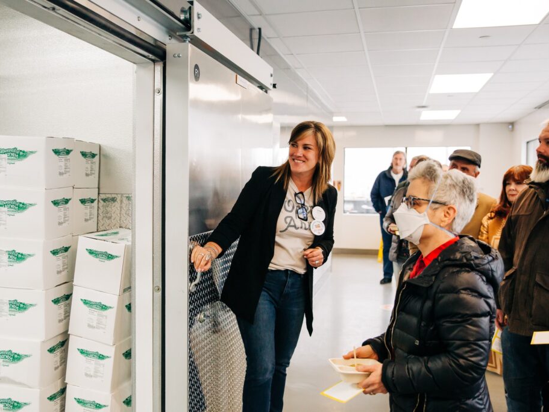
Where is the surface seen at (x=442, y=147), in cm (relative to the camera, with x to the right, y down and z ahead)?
(361, -126, 1005)

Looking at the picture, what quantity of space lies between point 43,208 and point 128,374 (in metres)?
0.92

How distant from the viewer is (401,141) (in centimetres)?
1008

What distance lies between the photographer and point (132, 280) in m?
2.00

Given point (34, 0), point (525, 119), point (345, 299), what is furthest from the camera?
point (525, 119)

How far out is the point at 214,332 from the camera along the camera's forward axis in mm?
2336

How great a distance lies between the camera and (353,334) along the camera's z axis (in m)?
4.45

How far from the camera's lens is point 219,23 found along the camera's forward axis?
224 cm

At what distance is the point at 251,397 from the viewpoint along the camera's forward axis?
2.13 meters

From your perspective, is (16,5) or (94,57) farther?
(94,57)

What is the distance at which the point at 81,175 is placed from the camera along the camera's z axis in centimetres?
245

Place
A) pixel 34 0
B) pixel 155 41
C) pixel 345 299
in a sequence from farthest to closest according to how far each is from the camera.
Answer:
pixel 345 299
pixel 155 41
pixel 34 0

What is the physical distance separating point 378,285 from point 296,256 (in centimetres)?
482

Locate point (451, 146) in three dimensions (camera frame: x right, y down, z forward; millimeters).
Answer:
(3757, -1269, 9961)

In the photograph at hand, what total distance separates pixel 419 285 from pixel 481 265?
176 mm

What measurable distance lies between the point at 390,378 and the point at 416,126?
9296 mm

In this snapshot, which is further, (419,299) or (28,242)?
(28,242)

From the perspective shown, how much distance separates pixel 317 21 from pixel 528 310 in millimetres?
2585

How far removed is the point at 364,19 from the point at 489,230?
1.82 m

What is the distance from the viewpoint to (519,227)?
7.59 feet

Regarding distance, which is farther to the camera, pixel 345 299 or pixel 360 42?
pixel 345 299

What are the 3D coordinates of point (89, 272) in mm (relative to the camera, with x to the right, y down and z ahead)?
(-903, 324, 2262)

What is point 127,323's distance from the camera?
2284 millimetres
